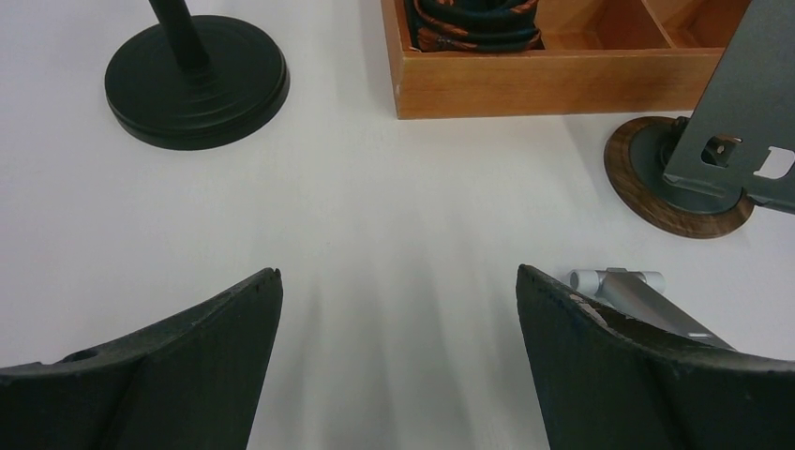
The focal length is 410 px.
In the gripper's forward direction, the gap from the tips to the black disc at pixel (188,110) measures 0.130m.
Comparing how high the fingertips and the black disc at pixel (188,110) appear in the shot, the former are lower.
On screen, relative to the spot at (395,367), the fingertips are higher.
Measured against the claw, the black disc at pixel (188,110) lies left.
